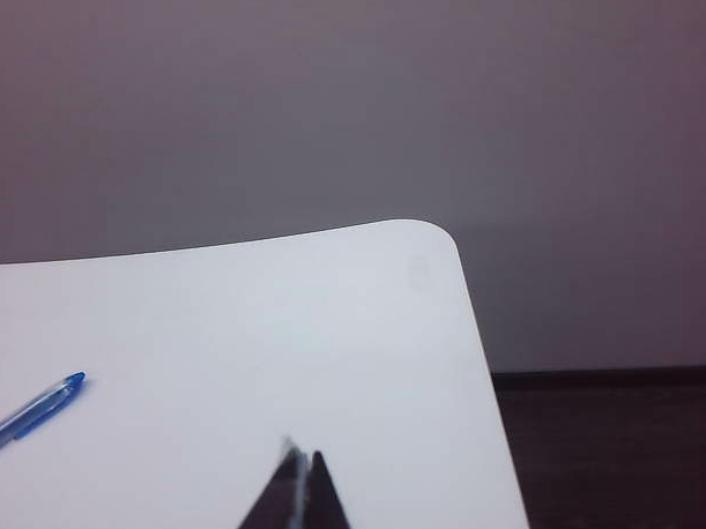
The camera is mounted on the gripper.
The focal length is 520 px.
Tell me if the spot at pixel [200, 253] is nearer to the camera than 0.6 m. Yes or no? Yes.
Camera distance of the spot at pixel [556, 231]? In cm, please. It's roughly 87.1 cm from the lens.
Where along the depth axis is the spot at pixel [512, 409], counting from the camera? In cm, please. It's roughly 120.6 cm from the lens.
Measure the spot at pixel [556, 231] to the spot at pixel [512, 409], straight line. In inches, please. Just about 20.1 in.
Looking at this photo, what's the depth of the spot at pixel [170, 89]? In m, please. Somewhere near 0.723 m.
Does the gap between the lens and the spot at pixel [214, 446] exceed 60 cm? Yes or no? No.
